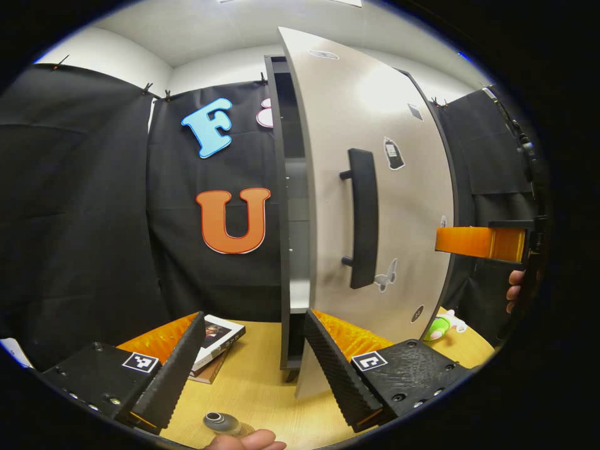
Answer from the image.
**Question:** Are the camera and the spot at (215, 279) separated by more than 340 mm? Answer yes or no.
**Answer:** yes

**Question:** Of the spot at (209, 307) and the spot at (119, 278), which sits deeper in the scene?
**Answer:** the spot at (209, 307)

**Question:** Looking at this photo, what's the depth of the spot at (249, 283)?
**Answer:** 778 mm

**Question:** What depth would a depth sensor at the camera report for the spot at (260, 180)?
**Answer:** 773 mm

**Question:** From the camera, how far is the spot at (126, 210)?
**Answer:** 582 mm

